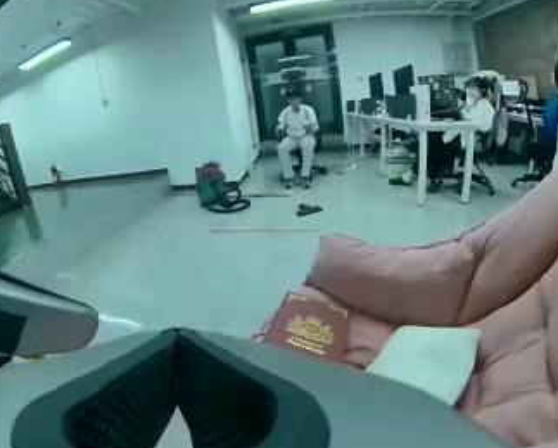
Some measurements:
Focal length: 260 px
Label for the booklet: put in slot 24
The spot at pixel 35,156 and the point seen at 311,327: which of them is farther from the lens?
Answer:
The spot at pixel 35,156 sits farther back.
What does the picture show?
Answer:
It shows an office seen past a dark gripper, with a pink cushioned seat in front holding a dark red booklet and a pale cloth-like item.
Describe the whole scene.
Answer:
A gripper reaches over a pink padded seat with a dark red, gold-printed booklet and a pale folded-looking item on it. Behind it, a person sits facing the camera near dark glass doors, and another sits at a white desk with monitors on the right. A vacuum cleaner with a hose stands on the shiny floor, and a fire extinguisher is by the left wall.
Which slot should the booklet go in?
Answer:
Slot 24
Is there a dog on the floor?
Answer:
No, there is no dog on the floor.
